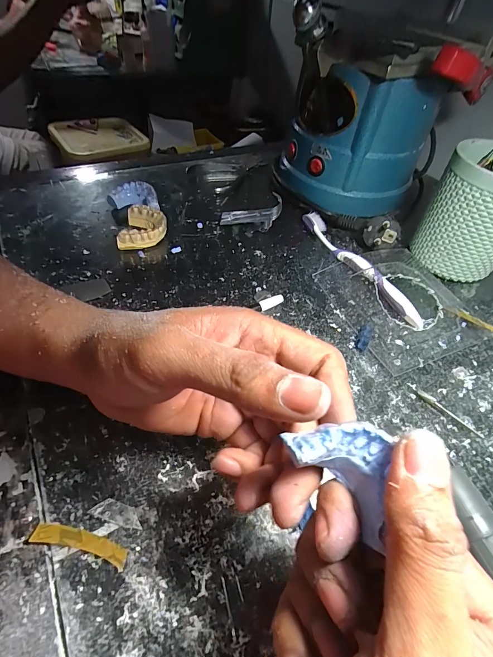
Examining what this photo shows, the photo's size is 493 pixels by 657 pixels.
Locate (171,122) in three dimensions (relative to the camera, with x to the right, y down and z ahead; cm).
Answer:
(-17.4, -47.9, 75.3)

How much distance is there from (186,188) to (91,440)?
328mm

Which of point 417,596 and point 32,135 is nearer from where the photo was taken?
point 417,596

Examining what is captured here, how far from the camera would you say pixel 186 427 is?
0.586 feet

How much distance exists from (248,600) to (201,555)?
3.1 cm

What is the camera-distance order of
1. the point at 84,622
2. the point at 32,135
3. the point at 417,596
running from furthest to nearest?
the point at 32,135 > the point at 84,622 > the point at 417,596

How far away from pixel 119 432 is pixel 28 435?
0.057 m

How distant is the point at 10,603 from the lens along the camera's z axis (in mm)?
156

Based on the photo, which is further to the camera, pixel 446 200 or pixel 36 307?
pixel 446 200

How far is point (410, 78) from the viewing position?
30.4cm

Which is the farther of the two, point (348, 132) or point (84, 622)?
point (348, 132)

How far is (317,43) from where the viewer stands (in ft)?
0.972

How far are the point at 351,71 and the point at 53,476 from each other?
1.365 ft

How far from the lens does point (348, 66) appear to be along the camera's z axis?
1.013ft

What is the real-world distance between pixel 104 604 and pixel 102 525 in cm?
3.5

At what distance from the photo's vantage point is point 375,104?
0.317m

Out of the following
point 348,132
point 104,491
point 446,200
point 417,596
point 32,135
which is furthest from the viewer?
point 32,135

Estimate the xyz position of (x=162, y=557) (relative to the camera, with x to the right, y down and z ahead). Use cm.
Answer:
(-4.5, 12.2, 17.2)

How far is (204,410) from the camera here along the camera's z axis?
6.82 inches

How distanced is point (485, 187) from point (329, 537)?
30.5 cm

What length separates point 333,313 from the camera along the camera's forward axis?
11.75 inches

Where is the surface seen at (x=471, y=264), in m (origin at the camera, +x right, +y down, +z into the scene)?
(0.225, -0.064, 0.323)

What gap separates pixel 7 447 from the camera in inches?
7.91
